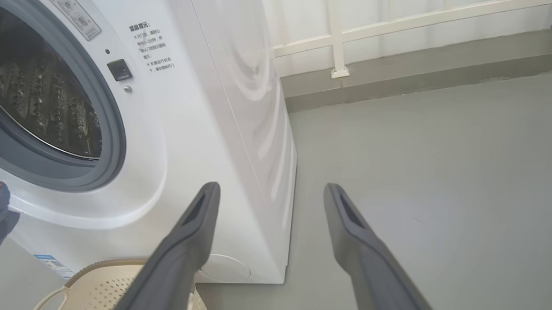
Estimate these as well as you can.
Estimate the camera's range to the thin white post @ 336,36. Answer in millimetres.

Approx. 1076mm.

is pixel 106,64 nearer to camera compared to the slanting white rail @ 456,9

Yes.

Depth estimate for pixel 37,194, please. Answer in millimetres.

Approx. 447mm.

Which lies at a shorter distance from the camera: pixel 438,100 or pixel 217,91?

Pixel 217,91.

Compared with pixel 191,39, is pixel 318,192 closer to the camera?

No.

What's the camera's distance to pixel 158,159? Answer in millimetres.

Approx. 347mm.

